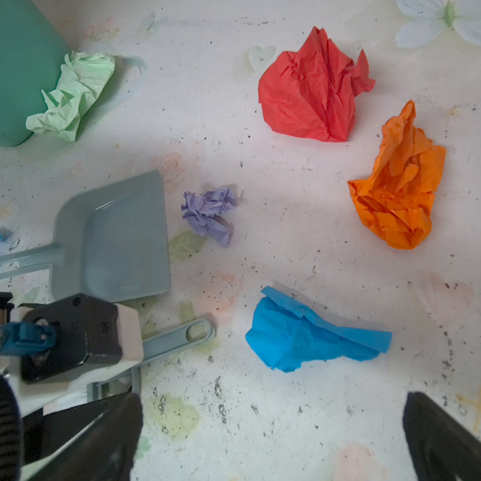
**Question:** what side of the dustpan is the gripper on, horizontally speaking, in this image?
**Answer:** right

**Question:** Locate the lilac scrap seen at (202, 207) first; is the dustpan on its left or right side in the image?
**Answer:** left

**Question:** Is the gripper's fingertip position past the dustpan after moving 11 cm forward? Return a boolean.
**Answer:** False

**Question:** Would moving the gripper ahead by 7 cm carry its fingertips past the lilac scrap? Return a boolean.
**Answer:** False

